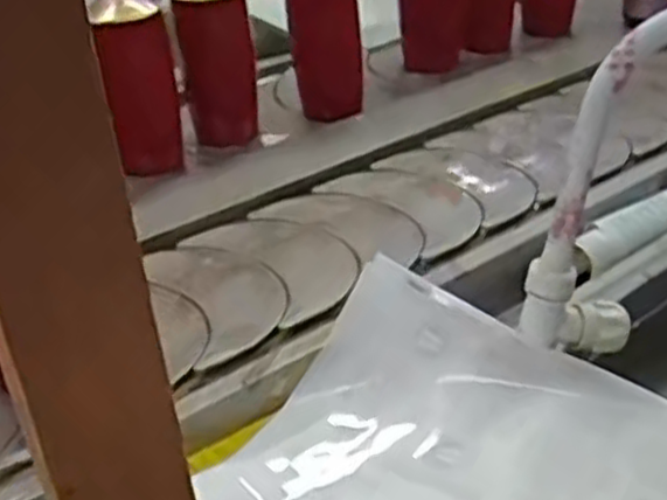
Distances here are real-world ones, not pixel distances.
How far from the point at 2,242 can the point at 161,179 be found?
71.9 centimetres

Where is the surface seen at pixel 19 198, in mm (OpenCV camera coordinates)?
(-75, -12, 215)

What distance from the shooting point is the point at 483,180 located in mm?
913

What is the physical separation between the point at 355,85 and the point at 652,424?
0.56 meters

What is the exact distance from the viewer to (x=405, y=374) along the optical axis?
0.66 m

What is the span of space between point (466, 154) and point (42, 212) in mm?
792

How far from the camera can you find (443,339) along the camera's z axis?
0.68m

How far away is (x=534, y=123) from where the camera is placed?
1021 mm

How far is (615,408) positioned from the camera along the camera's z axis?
0.64 m

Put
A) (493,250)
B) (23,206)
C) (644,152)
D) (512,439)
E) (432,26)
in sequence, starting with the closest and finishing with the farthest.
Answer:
1. (23,206)
2. (512,439)
3. (493,250)
4. (644,152)
5. (432,26)

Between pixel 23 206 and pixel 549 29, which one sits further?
pixel 549 29

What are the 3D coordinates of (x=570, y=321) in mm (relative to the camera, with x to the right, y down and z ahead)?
(179, 54, 660)

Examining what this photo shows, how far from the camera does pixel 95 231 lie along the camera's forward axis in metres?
0.23

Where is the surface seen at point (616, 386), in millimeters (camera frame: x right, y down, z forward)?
(210, 101, 650)

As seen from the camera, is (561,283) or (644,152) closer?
(561,283)

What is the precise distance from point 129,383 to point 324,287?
511mm

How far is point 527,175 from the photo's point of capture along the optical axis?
914 mm

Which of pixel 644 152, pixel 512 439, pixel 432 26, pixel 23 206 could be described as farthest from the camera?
pixel 432 26

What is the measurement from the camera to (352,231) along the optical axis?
33.02 inches

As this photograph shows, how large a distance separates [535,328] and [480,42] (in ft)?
2.34

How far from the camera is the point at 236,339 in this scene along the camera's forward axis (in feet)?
2.36

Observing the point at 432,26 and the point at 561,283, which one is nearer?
the point at 561,283

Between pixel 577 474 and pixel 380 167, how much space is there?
0.43 metres
